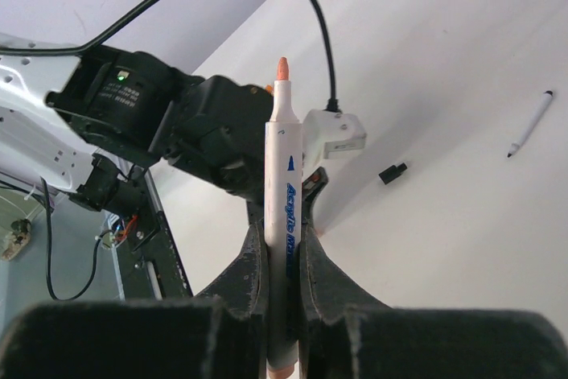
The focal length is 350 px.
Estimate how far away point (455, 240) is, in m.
0.360
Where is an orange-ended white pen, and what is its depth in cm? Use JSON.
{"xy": [281, 179], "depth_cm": 11.0}
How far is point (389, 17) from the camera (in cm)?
55.5
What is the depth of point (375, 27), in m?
0.561
